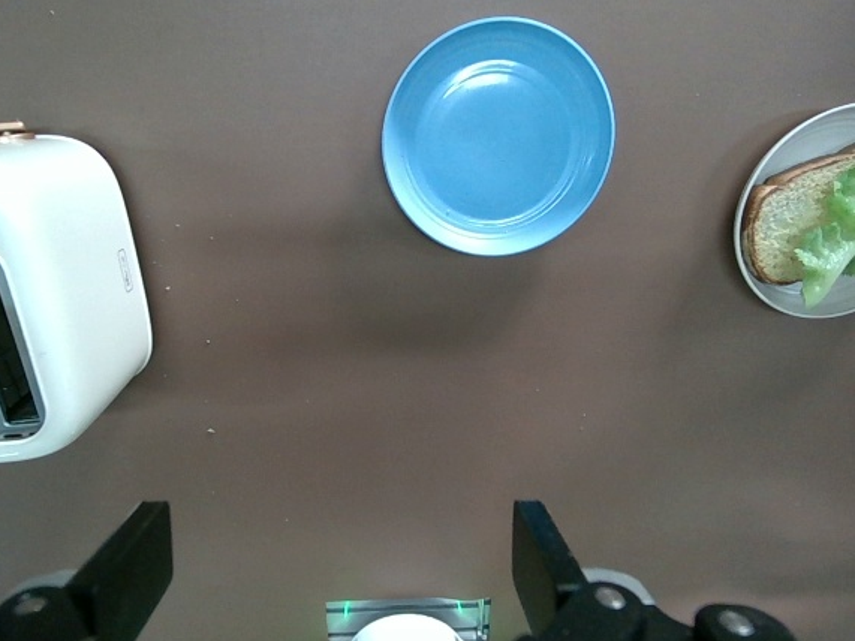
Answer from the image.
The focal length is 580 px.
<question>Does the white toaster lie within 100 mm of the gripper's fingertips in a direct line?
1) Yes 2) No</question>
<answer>2</answer>
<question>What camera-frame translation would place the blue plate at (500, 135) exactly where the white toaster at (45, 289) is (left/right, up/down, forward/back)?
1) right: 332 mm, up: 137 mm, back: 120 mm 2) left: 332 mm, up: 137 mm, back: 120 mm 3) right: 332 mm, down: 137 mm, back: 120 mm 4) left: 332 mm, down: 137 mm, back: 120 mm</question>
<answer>4</answer>
